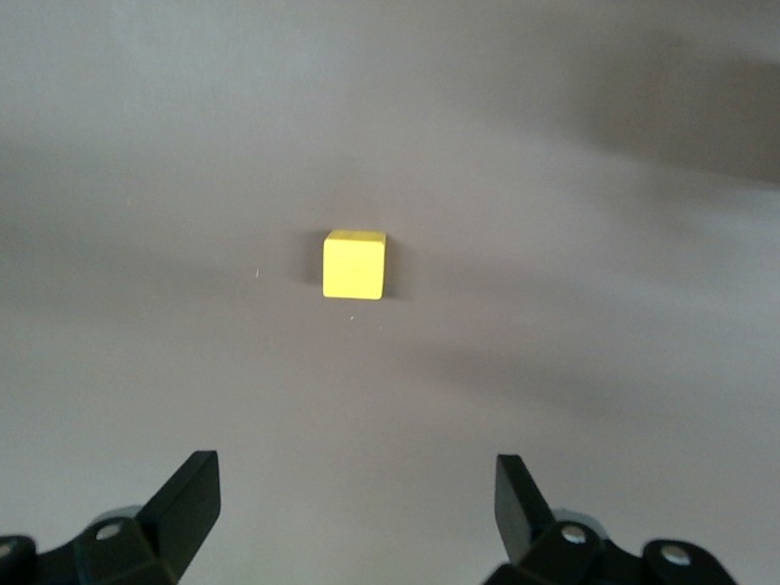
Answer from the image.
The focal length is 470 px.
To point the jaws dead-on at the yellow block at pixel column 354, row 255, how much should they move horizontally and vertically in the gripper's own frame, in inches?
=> left: 0.7 / up: 2.6
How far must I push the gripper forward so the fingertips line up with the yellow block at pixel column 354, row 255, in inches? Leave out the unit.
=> 9.0
